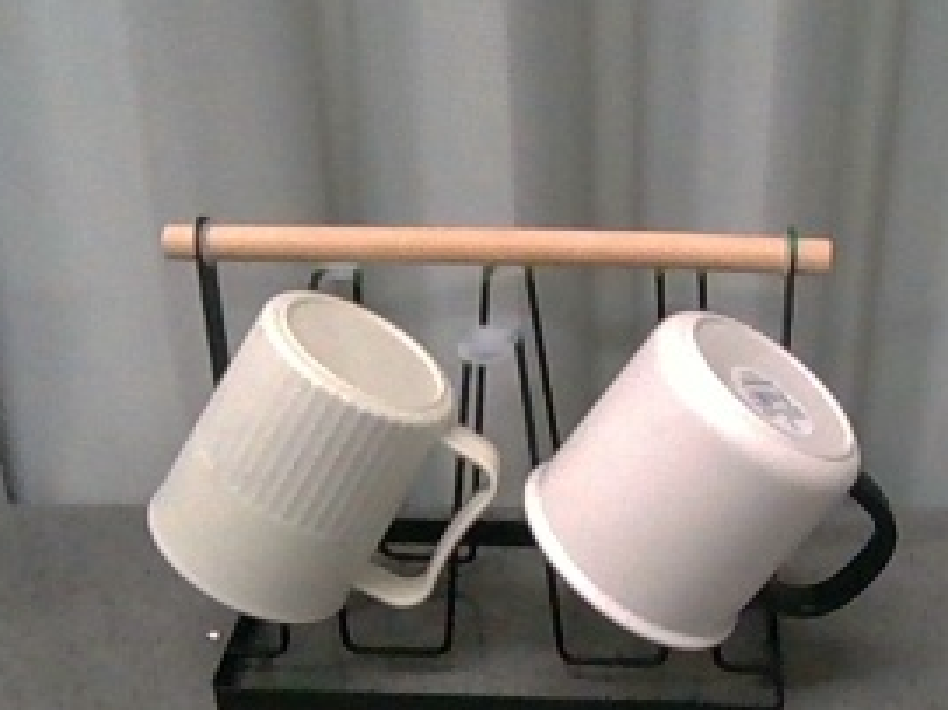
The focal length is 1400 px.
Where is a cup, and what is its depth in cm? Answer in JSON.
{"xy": [316, 435], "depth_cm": 47.0}
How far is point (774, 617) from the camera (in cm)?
58.9
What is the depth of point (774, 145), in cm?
61.5
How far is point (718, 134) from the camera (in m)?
0.627
